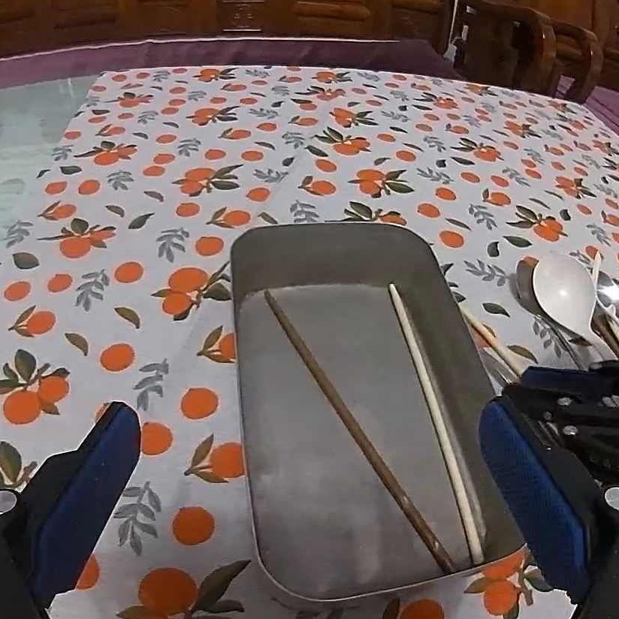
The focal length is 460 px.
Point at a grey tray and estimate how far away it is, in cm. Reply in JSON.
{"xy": [334, 538], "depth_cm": 20.0}
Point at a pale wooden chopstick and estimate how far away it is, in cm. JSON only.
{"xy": [501, 352], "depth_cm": 29.3}
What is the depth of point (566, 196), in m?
0.457
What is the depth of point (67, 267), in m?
0.312
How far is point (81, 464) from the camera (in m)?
0.080
